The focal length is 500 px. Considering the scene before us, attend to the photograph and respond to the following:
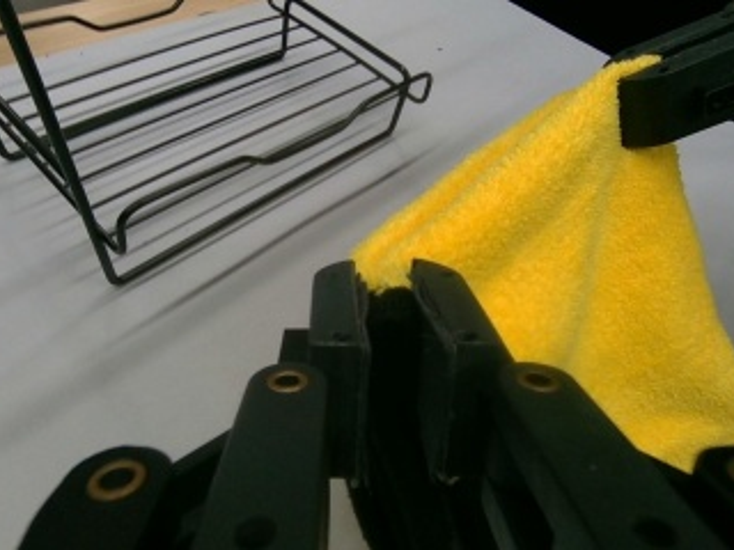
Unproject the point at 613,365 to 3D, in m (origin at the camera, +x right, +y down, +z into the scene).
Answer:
(0.085, 0.031, 0.177)

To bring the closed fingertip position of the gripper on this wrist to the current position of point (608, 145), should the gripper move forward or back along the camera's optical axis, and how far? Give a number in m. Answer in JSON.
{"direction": "forward", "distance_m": 0.040}

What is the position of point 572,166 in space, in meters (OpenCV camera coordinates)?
(0.058, -0.031, 0.145)

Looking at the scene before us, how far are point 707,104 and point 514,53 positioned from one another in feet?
1.032

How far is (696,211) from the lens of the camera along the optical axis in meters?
0.337

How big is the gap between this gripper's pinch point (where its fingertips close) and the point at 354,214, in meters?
0.168

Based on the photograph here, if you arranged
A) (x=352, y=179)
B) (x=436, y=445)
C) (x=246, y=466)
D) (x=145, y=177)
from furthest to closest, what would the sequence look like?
(x=352, y=179), (x=145, y=177), (x=436, y=445), (x=246, y=466)

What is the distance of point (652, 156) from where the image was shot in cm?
16.2

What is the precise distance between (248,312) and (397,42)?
11.31 inches

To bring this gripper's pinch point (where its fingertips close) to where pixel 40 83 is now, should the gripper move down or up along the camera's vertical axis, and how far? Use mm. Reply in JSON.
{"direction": "up", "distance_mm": 64}

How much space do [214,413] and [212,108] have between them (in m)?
0.201

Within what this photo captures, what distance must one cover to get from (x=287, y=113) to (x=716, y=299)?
0.276 metres

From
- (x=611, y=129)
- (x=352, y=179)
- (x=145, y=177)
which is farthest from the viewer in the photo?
(x=352, y=179)

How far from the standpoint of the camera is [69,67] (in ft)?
1.008

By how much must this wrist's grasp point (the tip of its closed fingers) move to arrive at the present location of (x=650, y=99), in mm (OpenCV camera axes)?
(78, -57, 32)

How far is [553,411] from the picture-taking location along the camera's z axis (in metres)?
0.053

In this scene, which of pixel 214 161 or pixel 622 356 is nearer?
pixel 622 356

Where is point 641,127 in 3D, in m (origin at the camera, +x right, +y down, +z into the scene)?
(0.081, -0.044, 0.152)

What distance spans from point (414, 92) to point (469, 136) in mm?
56

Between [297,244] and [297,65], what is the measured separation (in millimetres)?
171

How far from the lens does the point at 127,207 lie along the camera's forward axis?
24.7cm

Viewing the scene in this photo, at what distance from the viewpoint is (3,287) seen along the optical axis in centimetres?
20.6

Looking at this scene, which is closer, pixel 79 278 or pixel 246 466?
pixel 246 466

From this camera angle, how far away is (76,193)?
172 millimetres

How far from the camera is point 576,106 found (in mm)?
148

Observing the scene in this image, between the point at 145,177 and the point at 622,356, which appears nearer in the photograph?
the point at 622,356

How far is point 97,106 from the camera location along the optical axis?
0.290 m
